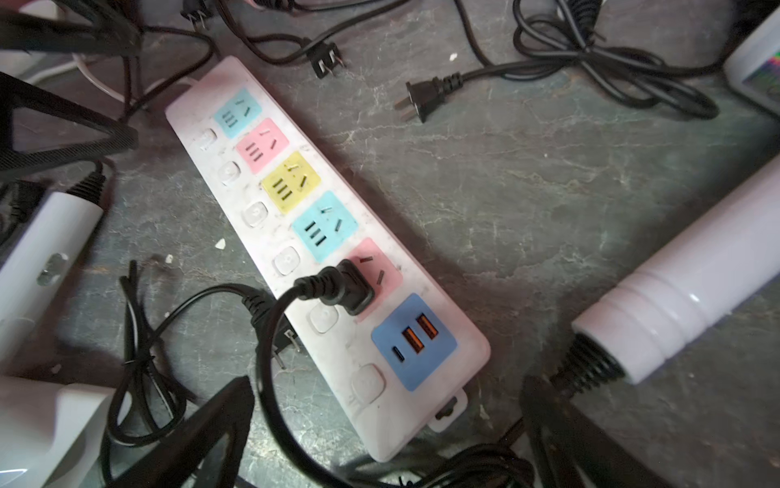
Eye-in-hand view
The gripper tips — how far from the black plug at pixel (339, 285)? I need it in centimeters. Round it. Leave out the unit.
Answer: 6
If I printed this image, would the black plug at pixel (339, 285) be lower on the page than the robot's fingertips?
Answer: no
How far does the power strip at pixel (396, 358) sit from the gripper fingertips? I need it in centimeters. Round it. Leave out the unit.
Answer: 5
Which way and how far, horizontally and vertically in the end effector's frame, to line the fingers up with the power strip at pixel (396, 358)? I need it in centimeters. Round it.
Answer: 1 right, 3 down
